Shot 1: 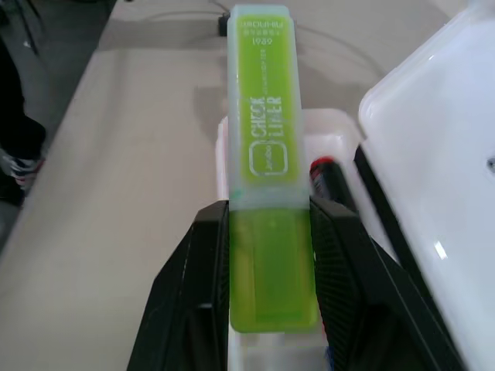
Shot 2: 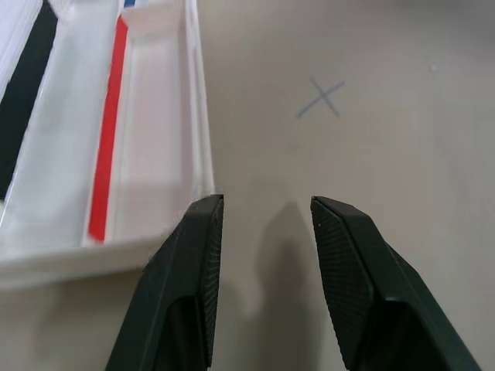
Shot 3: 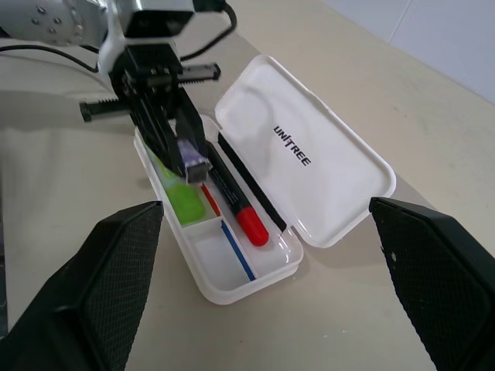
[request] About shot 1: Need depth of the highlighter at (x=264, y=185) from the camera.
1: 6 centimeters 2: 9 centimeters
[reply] 2
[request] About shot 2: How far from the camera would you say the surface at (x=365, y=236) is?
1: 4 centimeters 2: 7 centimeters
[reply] 2
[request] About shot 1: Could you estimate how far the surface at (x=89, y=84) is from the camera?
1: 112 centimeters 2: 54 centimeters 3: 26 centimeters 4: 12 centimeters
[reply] 3
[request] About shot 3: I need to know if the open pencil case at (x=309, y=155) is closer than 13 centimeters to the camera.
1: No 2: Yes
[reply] 1
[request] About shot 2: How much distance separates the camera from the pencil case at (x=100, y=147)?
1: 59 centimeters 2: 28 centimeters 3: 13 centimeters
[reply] 3
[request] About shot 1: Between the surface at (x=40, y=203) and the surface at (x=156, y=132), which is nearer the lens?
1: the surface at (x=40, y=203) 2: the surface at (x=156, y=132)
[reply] 1
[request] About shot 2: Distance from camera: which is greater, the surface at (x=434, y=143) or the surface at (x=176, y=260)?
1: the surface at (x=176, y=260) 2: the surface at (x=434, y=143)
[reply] 2
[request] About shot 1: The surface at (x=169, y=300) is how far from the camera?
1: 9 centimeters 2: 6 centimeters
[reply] 2
